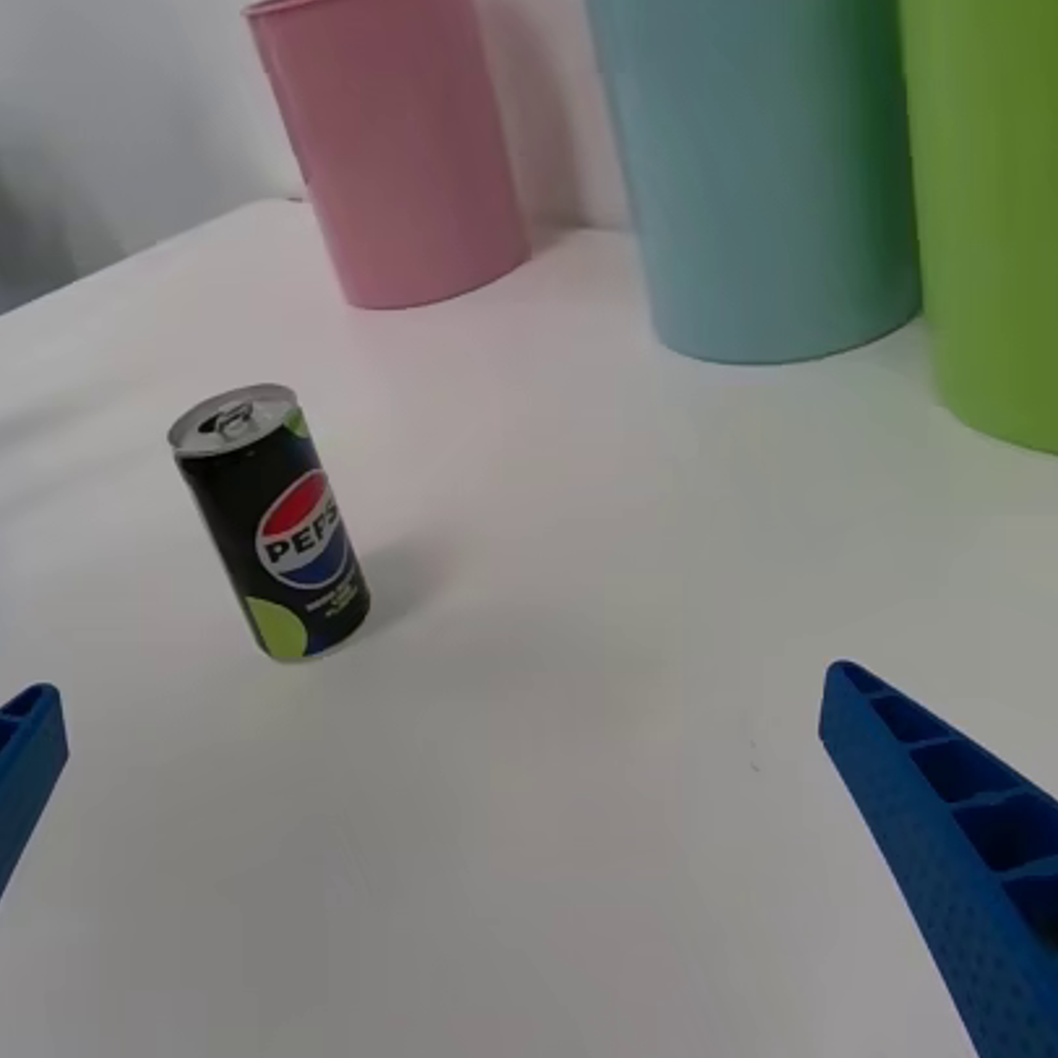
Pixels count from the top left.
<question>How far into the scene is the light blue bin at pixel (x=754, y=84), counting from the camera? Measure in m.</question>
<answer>Maybe 0.463 m.</answer>
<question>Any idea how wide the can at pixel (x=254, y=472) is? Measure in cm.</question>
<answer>About 4.7 cm across.</answer>
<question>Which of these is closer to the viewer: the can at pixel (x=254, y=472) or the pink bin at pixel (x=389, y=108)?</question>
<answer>The can sits closer.</answer>
